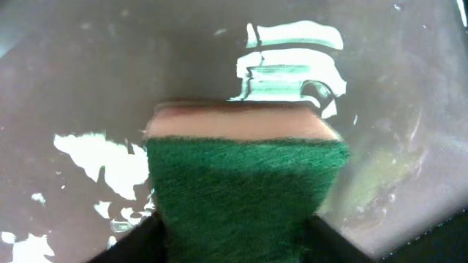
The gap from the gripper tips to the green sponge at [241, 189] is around 2.7 cm.
